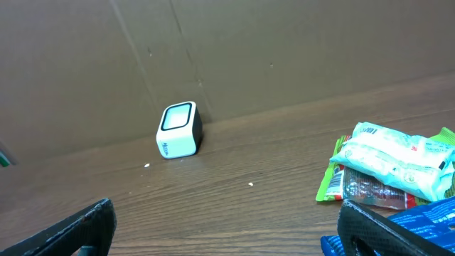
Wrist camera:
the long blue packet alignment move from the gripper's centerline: right by 17 cm, then down by 8 cm
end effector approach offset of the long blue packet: 7 cm
